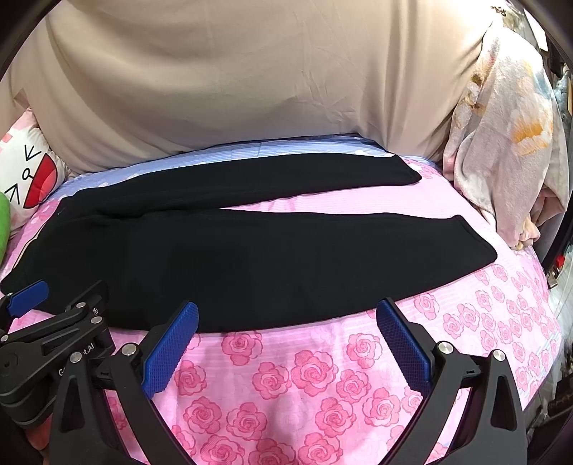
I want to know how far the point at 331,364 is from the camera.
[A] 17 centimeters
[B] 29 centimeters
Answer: A
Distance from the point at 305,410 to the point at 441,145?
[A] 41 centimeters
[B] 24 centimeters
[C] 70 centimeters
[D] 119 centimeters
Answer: C
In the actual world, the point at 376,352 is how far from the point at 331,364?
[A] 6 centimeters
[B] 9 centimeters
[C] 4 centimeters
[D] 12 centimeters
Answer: C
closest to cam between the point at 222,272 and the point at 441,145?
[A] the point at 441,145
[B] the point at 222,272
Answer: B
